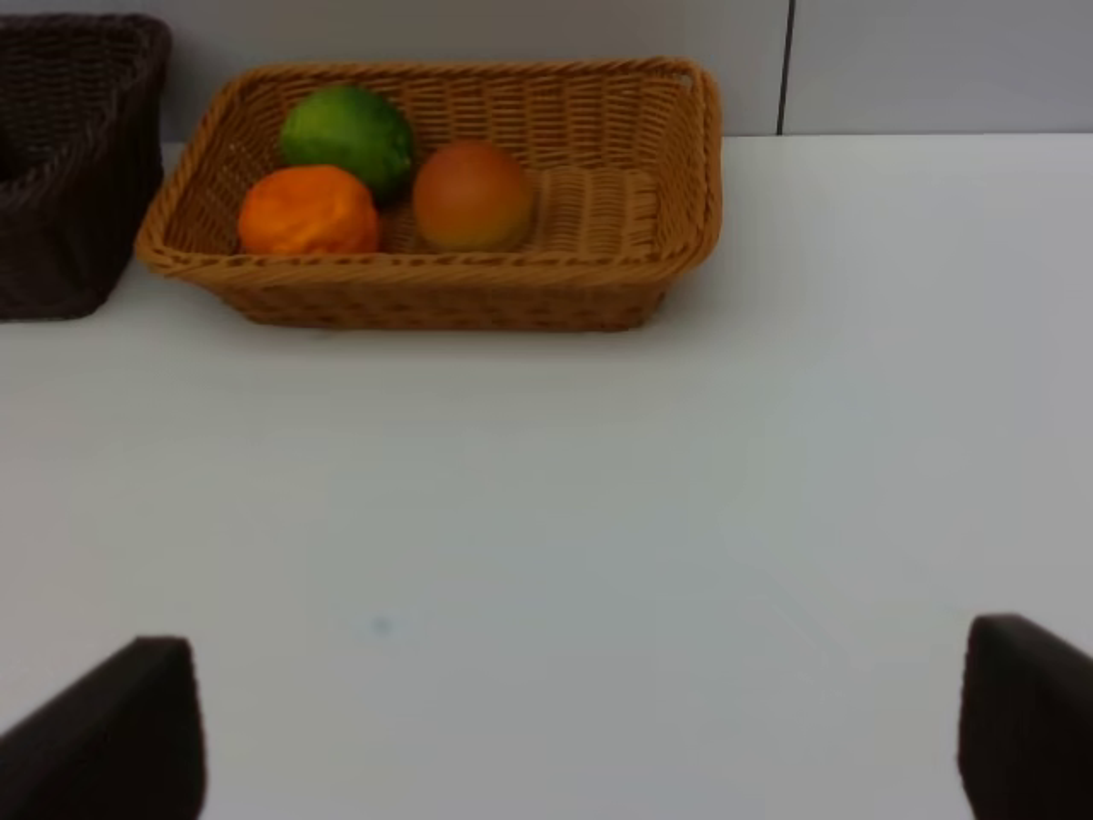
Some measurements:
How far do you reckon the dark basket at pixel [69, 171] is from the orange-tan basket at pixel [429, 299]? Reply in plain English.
Roughly 7.5 inches in a straight line.

